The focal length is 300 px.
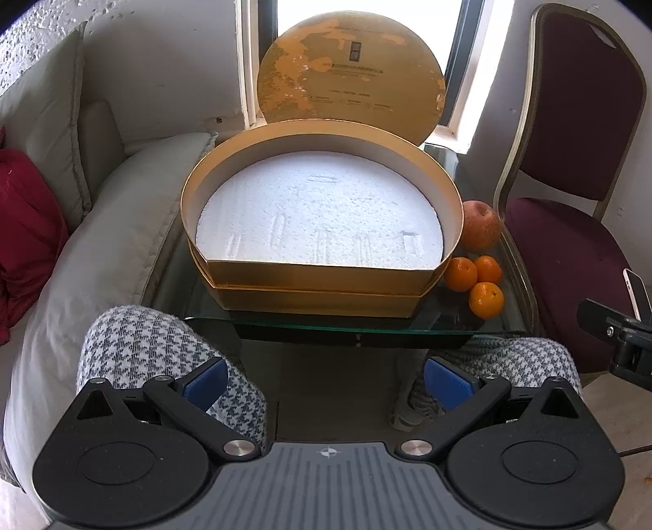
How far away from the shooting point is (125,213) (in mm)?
396

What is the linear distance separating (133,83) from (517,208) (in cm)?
87.6

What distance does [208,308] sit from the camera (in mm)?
347

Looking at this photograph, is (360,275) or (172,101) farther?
(172,101)

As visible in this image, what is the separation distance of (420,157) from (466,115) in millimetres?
324

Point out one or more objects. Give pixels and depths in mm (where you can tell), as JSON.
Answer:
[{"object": "white foam insert", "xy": [322, 212], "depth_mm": 413}, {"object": "maroon chair", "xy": [571, 253], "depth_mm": 427}, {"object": "red apple", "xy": [481, 226], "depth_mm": 369}, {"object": "glass table", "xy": [367, 326]}, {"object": "red cushion", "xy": [25, 228]}, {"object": "grey sofa cushion", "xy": [102, 253], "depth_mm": 354}]

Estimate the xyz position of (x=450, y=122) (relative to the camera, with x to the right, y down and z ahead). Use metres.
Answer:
(0.308, -0.415, 0.652)

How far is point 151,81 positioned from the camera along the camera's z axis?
46.9 cm

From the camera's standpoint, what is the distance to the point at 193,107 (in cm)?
53.8

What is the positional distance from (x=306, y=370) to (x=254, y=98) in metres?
0.66

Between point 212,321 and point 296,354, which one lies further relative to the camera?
point 296,354

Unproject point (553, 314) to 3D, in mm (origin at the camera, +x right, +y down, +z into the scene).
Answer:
(365, 47, 394)

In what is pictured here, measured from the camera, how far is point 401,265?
369 mm

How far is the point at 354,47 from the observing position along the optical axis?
1.443 feet

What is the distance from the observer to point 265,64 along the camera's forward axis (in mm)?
459

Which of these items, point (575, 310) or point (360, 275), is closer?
point (360, 275)

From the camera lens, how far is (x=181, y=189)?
1.443 ft

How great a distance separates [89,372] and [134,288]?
8.76 inches
